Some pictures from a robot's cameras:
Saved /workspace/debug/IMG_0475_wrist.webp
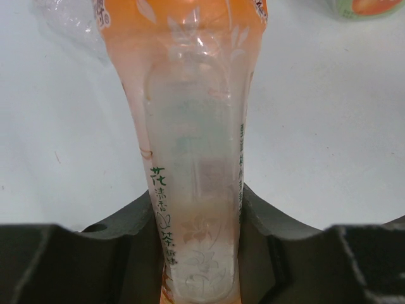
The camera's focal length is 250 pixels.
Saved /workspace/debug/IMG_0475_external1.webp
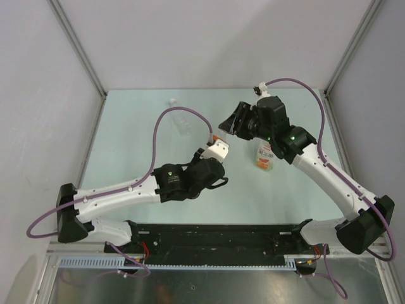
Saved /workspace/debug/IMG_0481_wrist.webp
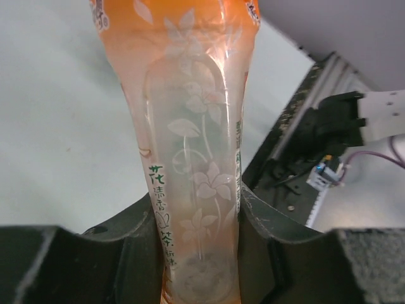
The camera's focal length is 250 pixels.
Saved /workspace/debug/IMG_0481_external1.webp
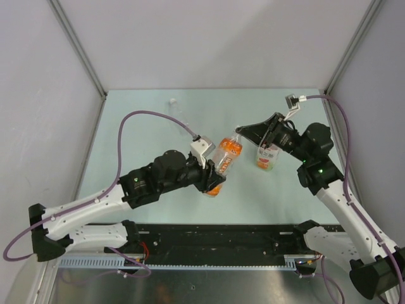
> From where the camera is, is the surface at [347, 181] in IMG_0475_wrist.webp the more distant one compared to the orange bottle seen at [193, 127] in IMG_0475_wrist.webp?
yes
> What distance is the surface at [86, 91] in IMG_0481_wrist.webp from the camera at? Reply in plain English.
Roughly 41.8 centimeters.
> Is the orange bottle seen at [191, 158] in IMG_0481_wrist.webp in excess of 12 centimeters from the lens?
no
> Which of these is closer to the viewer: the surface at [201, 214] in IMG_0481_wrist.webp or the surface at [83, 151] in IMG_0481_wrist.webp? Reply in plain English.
The closer one is the surface at [201, 214] in IMG_0481_wrist.webp.
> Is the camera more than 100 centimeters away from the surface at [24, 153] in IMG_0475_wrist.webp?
no
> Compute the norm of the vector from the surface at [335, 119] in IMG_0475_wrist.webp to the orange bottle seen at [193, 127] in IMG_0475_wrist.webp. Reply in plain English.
Just about 29.7 centimeters.
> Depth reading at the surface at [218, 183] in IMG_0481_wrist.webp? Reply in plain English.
Around 8.9 centimeters.
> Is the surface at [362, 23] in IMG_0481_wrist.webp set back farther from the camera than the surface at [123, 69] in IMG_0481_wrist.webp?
yes
